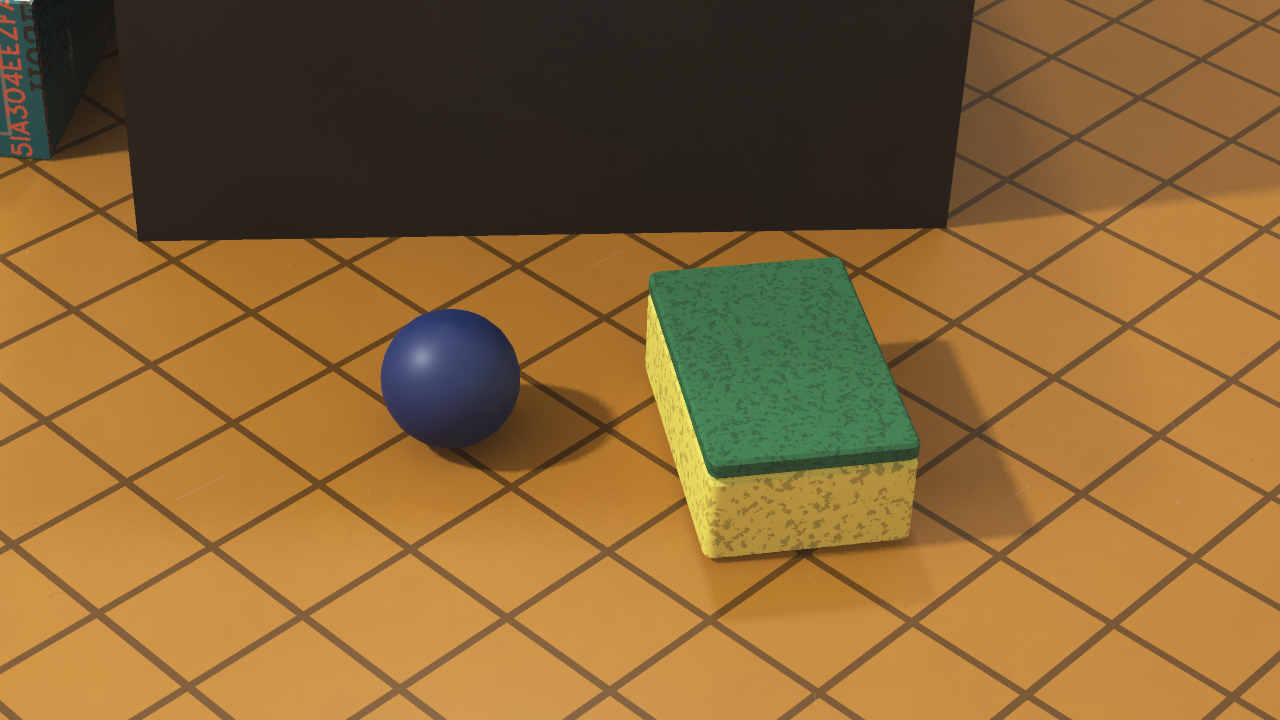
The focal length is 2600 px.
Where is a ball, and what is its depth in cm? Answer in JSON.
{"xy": [450, 378], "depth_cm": 72.1}
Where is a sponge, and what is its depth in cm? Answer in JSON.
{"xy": [779, 408], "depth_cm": 71.0}
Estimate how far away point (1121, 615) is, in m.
0.70
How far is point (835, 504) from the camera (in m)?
0.71
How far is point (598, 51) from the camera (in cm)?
79.5
